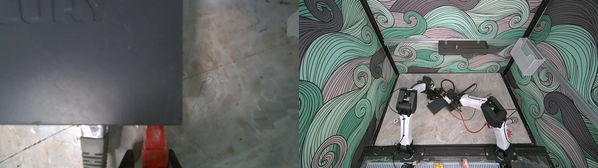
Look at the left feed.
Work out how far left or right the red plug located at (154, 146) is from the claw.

right 0.4 centimetres

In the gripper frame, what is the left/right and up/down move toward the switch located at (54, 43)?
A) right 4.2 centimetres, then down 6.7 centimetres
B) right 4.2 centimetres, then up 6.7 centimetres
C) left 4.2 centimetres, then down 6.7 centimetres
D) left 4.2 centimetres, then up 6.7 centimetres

D) left 4.2 centimetres, then up 6.7 centimetres

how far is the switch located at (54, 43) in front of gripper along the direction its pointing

0.6 centimetres

